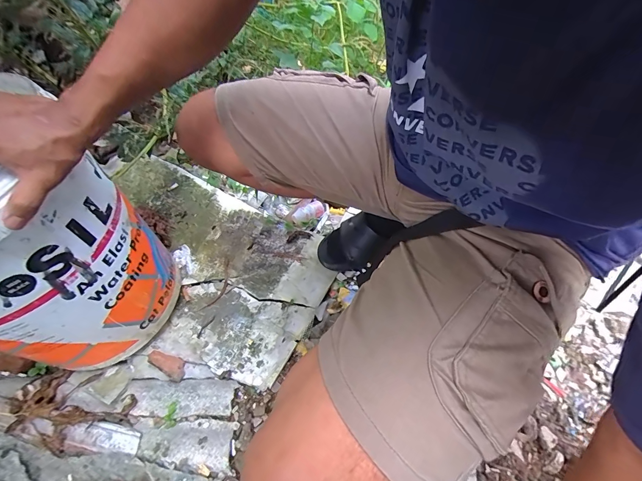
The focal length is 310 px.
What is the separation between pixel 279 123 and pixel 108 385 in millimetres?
498

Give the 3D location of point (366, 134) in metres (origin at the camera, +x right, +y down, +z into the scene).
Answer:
(0.061, -0.141, 0.420)

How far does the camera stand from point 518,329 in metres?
0.253

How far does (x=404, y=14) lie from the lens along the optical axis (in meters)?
0.209

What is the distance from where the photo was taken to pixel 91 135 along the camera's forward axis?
0.317m

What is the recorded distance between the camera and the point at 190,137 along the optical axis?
0.465m

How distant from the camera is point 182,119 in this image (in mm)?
452

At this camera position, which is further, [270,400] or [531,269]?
[270,400]

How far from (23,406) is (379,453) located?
561mm

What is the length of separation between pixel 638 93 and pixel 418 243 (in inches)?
8.87

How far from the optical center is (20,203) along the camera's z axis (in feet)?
0.951

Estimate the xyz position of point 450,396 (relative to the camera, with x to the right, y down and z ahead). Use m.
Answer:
(0.094, 0.114, 0.229)

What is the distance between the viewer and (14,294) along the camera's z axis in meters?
0.343

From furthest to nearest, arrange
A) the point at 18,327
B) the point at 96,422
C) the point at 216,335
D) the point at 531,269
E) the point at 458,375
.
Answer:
the point at 216,335
the point at 96,422
the point at 18,327
the point at 531,269
the point at 458,375

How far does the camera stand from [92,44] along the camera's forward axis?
0.516m

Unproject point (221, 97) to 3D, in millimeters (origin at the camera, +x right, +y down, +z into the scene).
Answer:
(-137, -198, 435)

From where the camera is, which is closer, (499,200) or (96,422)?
(499,200)

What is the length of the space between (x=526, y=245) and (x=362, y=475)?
0.238 metres

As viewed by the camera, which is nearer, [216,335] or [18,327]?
[18,327]

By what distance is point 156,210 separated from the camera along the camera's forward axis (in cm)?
73.9

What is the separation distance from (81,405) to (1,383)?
137 mm

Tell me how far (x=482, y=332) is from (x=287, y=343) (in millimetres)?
394

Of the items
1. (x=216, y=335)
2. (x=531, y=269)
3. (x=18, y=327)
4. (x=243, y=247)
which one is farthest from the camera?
(x=243, y=247)
